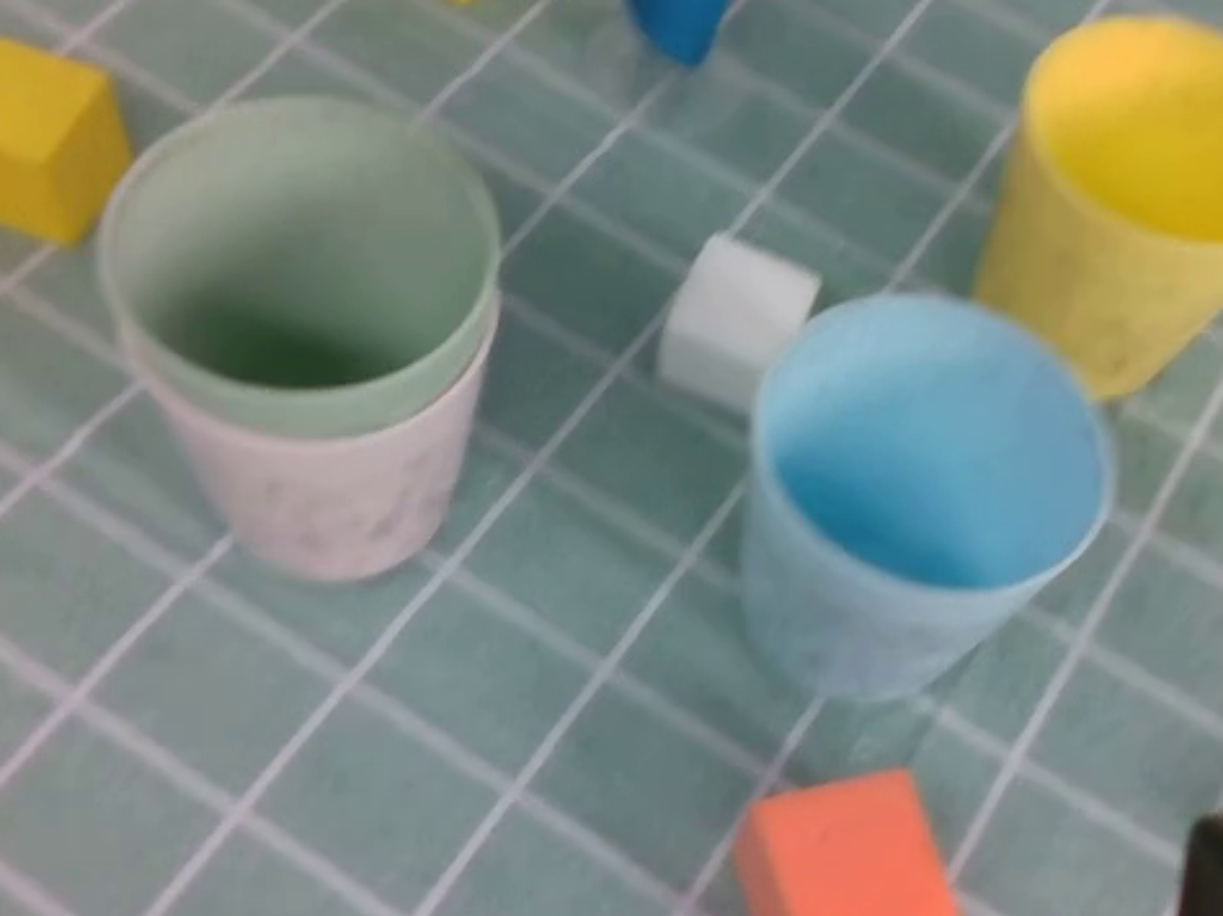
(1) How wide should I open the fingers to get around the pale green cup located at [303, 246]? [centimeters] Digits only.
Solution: 8.0
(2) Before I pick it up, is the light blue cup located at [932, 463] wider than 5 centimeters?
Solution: yes
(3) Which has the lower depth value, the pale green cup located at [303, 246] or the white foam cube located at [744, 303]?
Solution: pale green cup
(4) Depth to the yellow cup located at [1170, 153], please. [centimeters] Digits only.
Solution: 44.6
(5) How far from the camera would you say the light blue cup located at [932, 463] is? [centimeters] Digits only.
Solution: 40.4
